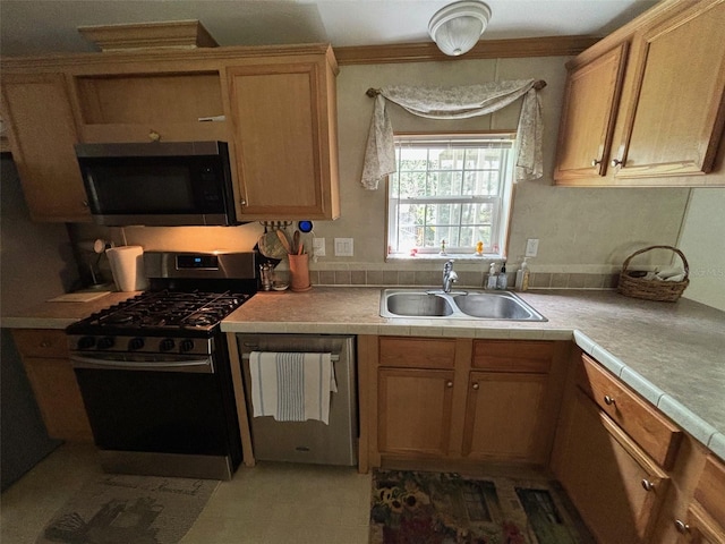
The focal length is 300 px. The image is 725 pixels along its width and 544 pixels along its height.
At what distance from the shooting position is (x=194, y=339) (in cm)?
140

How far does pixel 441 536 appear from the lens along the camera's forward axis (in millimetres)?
1370

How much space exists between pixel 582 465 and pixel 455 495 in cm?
63

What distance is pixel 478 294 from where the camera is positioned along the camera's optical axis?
1.87 meters

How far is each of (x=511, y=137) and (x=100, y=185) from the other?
2.34 meters

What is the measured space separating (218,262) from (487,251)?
5.90ft

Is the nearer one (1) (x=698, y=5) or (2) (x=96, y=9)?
(1) (x=698, y=5)

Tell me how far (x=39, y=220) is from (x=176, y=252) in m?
0.71

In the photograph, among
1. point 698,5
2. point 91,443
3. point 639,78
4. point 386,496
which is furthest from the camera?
point 91,443

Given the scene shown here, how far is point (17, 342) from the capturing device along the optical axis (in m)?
1.62

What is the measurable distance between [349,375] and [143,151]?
1.54m

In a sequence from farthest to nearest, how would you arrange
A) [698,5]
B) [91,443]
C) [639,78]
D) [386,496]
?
[91,443] > [386,496] > [639,78] > [698,5]

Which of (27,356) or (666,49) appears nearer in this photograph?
(666,49)

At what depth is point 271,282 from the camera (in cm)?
193

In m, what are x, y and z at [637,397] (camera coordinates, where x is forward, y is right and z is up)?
(1.03, 0.96, -0.44)

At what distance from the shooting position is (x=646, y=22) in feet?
3.77

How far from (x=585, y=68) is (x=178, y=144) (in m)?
2.09

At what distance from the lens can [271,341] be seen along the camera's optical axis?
149 centimetres

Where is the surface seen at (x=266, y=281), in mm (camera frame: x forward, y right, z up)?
(1920, -622, -63)

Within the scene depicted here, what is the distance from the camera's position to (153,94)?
5.37 ft

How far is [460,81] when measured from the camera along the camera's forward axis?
1.72 meters

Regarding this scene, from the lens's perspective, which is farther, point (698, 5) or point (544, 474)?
point (544, 474)

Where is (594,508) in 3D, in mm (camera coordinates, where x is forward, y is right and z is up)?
(1246, 978, -997)
